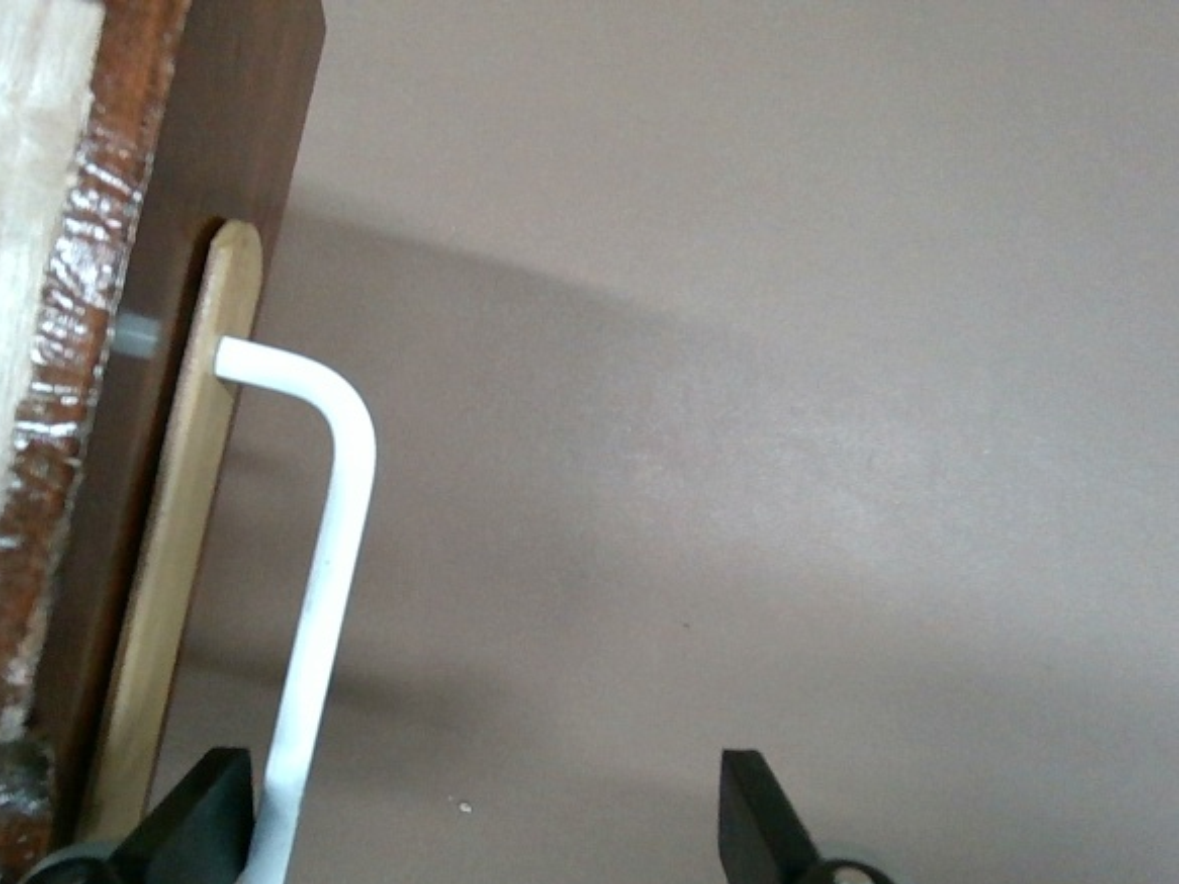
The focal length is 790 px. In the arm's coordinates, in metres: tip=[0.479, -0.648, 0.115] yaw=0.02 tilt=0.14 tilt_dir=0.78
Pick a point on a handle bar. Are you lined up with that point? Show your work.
Handle bar: pixel (320, 607)
Where the gripper would land: (476, 668)
Offset right in the picture: about -0.029 m
Offset up in the picture: about 0.043 m
Picture right, in the arm's axes = (cos(yaw), sin(yaw)) = (cos(0.02), sin(0.02)) = (1.000, 0.020)
Picture up, in the arm's axes = (-sin(yaw), cos(yaw)) = (-0.020, 1.000)
Move = offset right * picture right + offset up * picture up = -0.029 * (1.000, 0.020) + 0.043 * (-0.020, 1.000) = (-0.030, 0.042) m
New position = tip + move = (0.479, -0.648) + (-0.030, 0.042) = (0.449, -0.606) m
Length of the move = sqrt((-0.030)^2 + 0.042^2) = 0.052 m
Lined up (within 0.02 m)? 0.052 >= 0.02, so no
